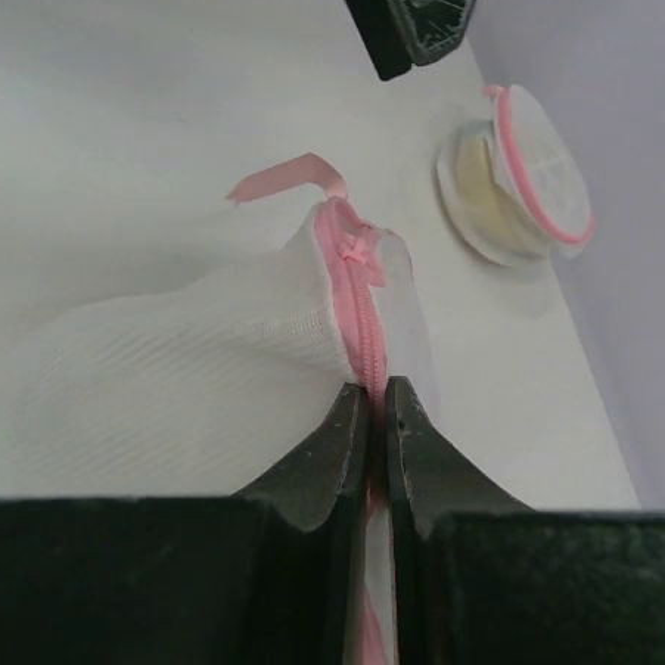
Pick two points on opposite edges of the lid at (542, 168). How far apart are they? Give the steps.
Real size ≈ 15.6 cm
Opposite edges: (505, 89), (578, 244)
Size in pixels = √((578 − 505)² + (244 − 89)²) = 171 px
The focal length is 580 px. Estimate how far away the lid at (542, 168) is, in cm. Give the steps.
Distance = focal length × real size / size in pixels = 580 × 15.6 / 171 = 52.9 cm
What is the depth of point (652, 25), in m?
0.60
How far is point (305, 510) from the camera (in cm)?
7.3
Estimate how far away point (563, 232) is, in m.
0.52
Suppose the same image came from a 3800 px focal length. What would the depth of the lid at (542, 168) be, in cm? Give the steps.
Distance = focal length × real size / size in pixels = 3800 × 15.6 / 171 = 346.7 cm
